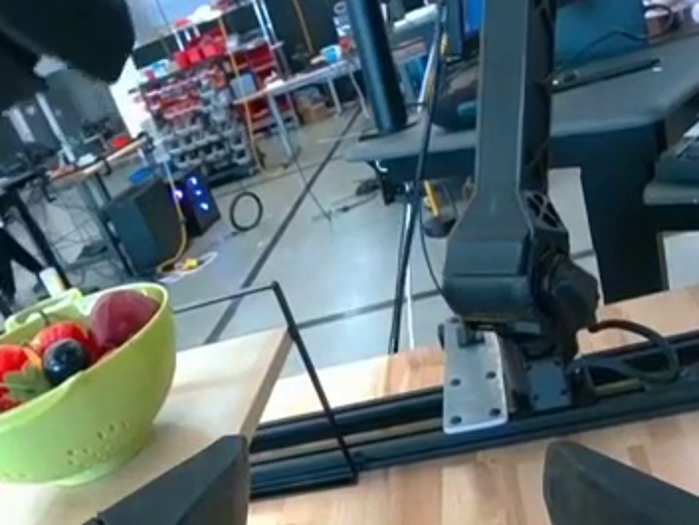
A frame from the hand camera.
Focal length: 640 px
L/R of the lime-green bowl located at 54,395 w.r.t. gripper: left
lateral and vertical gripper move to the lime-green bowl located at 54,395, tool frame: left: 0.142 metres, down: 0.063 metres
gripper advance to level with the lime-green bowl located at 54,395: 0.171 metres
